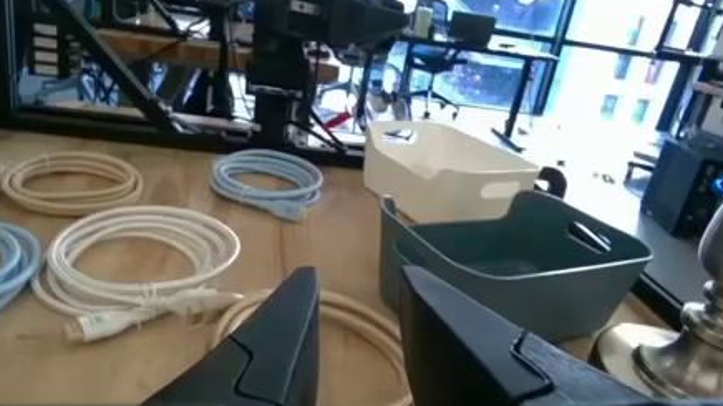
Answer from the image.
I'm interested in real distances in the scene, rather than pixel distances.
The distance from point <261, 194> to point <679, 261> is 307.5 cm.
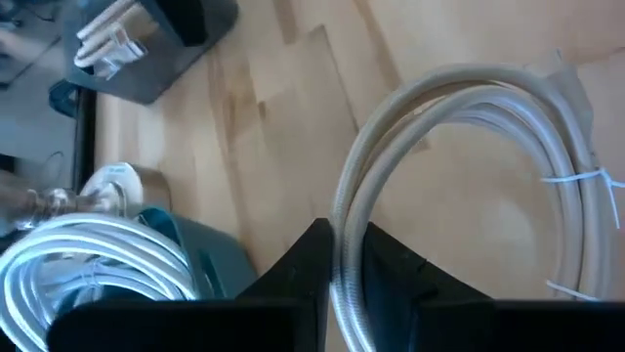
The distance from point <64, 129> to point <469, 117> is 290.7 cm.
